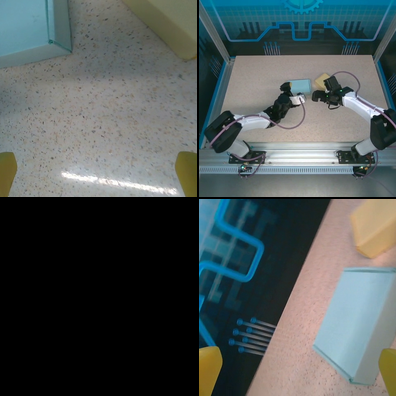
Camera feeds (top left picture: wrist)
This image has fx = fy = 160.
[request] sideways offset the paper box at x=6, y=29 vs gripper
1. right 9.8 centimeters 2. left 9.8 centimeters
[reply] 2.
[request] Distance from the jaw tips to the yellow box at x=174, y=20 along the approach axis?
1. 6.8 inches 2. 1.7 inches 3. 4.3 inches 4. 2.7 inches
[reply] 4.
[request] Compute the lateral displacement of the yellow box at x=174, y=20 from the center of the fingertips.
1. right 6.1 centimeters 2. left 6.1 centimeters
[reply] 1.
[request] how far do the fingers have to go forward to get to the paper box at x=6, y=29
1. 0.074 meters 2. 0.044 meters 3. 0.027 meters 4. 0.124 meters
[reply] 4.
